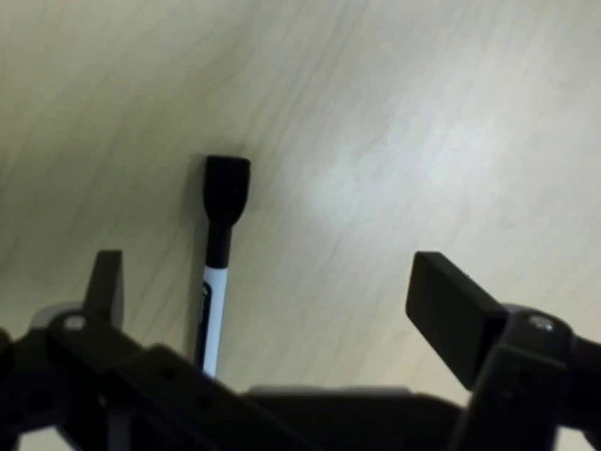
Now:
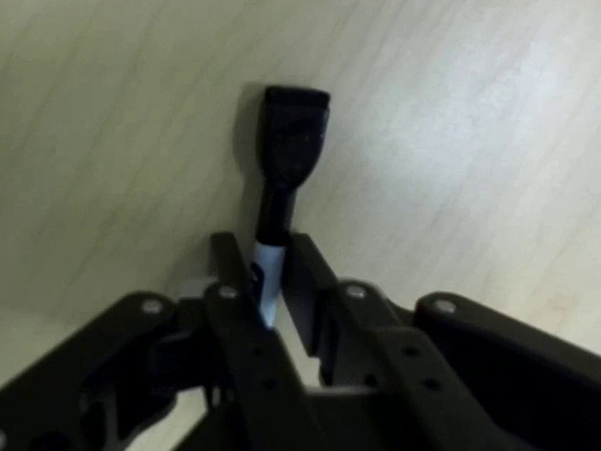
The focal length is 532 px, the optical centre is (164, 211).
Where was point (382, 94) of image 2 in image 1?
[289, 160]
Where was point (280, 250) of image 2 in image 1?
[224, 271]
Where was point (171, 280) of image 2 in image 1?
[145, 292]
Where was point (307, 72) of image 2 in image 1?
[237, 144]
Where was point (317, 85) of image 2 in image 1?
[244, 153]
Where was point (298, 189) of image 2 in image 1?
[232, 228]
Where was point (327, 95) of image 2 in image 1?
[248, 161]
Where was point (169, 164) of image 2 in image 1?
[140, 210]
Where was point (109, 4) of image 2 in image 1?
[97, 102]
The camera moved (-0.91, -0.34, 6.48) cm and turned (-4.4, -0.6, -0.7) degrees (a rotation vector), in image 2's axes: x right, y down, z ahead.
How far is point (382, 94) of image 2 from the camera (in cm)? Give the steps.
In image 1: (289, 160)
Lens distortion: small
Without the rotation = (289, 160) rotated by (4.4, 0.6, 0.7) degrees = (297, 120)
Shift in x = 297 - 382 = -85 px
Pixels from centre = 297 - 164 = 133 px
Depth = (focal length * move right - pixels from centre * move ahead) / shift = (532 * (-0.91) - 133 * 6.48) / (-85) = (-484.12 - 861.84) / (-85) = -1345.96 / (-85) = 15.8 cm
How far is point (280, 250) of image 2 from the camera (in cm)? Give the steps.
In image 1: (224, 271)
Lens distortion: small
Without the rotation = (224, 271) rotated by (4.4, 0.6, 0.7) degrees = (229, 231)
Shift in x = 229 - 280 = -51 px
Pixels from centre = 229 - 164 = 65 px
Depth = (focal length * move right - pixels from centre * move ahead) / shift = (532 * (-0.91) - 65 * 6.48) / (-51) = (-484.12 - 421.2) / (-51) = -905.32 / (-51) = 17.8 cm
